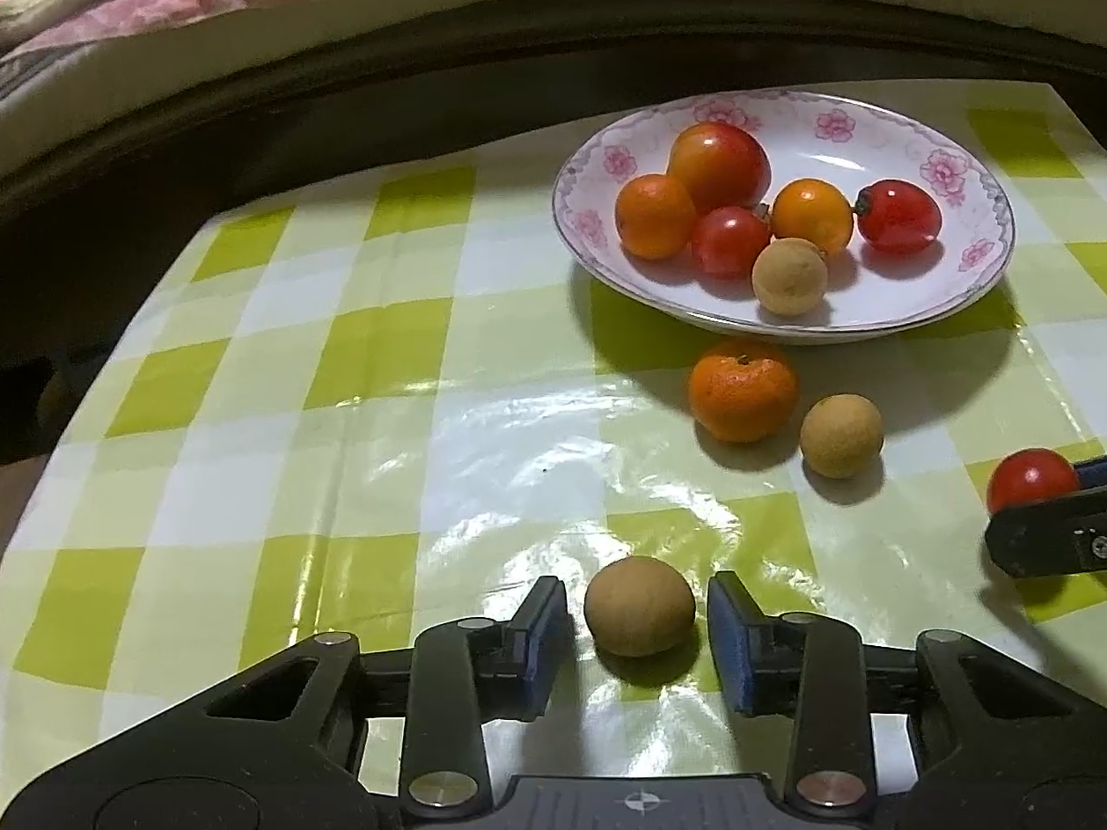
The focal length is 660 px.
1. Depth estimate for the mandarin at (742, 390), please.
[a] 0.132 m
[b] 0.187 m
b
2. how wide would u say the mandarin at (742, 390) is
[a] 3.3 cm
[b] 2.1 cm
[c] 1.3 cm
a
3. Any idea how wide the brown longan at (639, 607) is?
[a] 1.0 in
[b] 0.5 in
a
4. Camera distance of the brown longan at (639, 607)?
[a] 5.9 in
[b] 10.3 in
a
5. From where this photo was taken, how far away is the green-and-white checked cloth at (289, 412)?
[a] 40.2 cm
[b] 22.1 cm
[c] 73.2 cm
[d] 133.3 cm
b
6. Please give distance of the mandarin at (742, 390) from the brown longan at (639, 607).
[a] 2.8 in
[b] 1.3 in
a
